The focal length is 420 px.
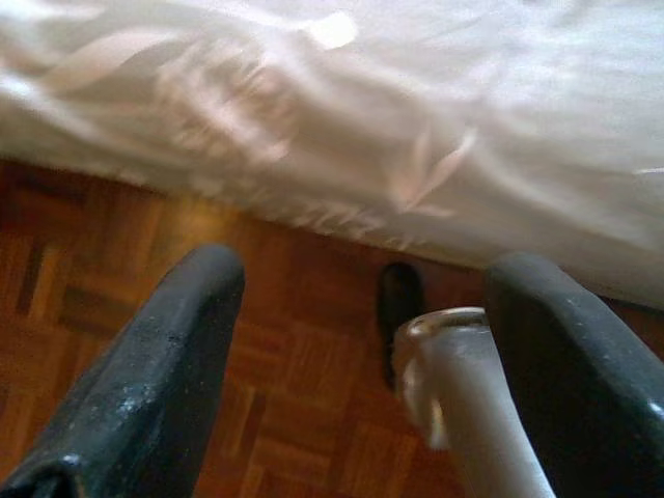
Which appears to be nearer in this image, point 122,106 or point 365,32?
point 365,32

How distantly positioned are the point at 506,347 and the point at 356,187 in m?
0.193

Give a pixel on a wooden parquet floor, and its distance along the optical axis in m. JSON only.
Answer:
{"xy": [104, 296], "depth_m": 0.711}

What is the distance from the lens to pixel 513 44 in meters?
0.227

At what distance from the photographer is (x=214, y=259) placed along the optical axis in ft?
0.296

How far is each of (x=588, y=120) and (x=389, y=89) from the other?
111 mm

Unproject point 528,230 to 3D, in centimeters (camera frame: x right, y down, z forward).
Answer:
(12.5, -1.3, 26.0)

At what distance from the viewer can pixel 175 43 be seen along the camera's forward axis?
0.246 meters

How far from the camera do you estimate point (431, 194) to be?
0.852 feet

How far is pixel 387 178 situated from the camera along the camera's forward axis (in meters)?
0.260

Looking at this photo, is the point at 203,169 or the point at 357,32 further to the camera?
the point at 203,169

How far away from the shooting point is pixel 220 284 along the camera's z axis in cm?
8.3

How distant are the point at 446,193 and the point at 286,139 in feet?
0.342

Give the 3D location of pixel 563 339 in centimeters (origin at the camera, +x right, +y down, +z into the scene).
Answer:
(3.9, 1.5, 6.9)

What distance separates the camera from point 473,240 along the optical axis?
0.276 meters

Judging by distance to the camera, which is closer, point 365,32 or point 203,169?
point 365,32

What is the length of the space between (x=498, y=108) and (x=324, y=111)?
0.323ft

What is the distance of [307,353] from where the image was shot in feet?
2.301
